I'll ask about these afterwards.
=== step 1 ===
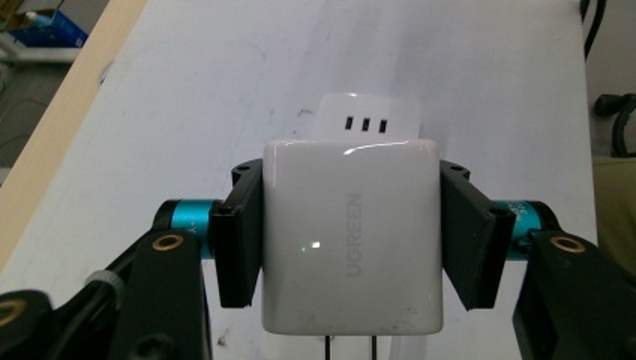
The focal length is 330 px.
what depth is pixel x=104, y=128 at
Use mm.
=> 362 mm
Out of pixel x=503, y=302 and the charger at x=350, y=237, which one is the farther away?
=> pixel x=503, y=302
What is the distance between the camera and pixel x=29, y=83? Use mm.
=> 1547 mm
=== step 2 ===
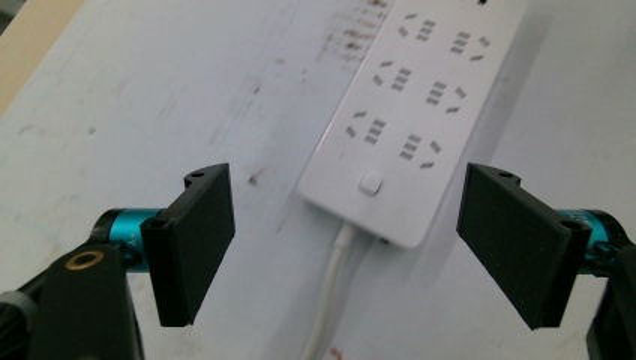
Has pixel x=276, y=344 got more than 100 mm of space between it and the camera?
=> yes
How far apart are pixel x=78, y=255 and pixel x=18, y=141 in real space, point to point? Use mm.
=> 311 mm
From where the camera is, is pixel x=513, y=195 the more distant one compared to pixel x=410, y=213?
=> no
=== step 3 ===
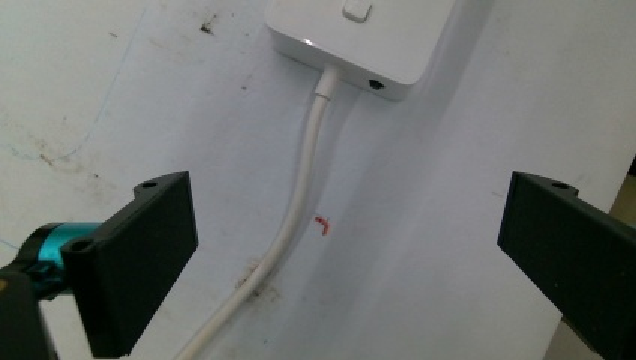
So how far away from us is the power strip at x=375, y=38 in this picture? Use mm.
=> 162 mm
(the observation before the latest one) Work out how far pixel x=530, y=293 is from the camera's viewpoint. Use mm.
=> 77 mm
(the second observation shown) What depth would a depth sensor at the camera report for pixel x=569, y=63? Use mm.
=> 241 mm
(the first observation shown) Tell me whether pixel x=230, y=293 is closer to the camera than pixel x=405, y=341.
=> yes
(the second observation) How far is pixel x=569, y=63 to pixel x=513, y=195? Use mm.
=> 227 mm
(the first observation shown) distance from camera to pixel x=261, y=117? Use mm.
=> 328 mm
